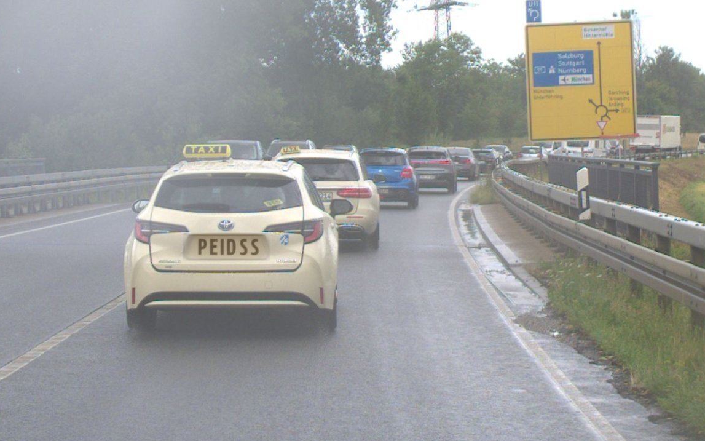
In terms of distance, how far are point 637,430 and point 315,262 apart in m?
5.24

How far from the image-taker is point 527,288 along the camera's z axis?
76.3 ft

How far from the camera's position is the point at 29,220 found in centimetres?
4040

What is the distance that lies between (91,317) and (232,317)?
9.53 ft

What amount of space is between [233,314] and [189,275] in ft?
1.54

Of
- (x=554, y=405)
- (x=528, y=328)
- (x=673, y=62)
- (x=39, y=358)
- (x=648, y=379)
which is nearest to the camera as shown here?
(x=554, y=405)

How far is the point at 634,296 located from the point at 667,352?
181 inches

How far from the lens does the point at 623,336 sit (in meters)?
16.3

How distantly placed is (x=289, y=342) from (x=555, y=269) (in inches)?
330

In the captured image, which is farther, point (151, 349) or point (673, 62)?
point (673, 62)

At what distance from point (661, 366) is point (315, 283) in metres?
3.21

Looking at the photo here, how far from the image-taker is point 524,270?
85.8 feet

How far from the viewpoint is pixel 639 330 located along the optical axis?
1719 cm

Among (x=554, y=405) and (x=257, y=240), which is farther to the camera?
(x=257, y=240)

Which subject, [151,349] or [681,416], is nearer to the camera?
[681,416]

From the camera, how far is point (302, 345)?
1665 cm

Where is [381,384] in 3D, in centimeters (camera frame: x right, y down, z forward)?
(19, 107, 1395)

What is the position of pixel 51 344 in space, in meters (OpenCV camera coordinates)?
(-2.35, 0.96, 16.49)

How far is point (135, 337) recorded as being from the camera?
16.9 m

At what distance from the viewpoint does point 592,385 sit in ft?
46.8

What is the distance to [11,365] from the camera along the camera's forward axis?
1506cm

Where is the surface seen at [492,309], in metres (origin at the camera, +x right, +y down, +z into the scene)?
(1.34, 0.85, 20.38)

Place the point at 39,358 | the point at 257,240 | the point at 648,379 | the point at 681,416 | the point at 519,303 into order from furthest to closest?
the point at 519,303 → the point at 257,240 → the point at 39,358 → the point at 648,379 → the point at 681,416
